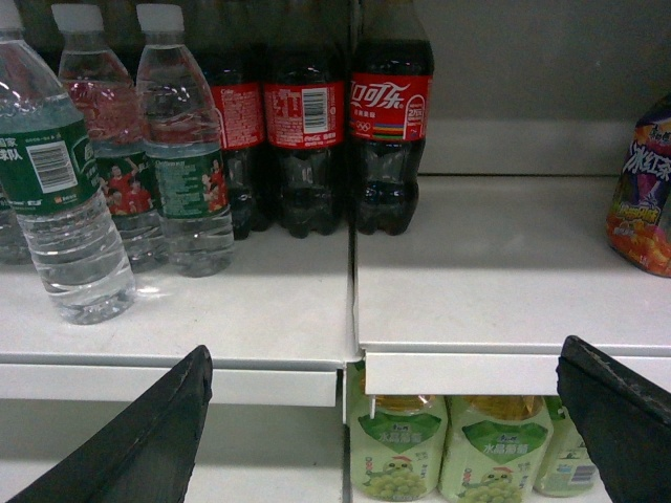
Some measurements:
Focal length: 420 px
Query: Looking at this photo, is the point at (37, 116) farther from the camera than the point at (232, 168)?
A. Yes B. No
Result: B.
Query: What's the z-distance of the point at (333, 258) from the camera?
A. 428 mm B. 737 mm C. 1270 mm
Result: A.
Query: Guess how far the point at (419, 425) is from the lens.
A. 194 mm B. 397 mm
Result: B.
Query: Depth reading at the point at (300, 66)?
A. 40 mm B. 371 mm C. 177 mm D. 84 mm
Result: B.
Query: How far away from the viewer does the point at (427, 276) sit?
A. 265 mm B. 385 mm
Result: B.
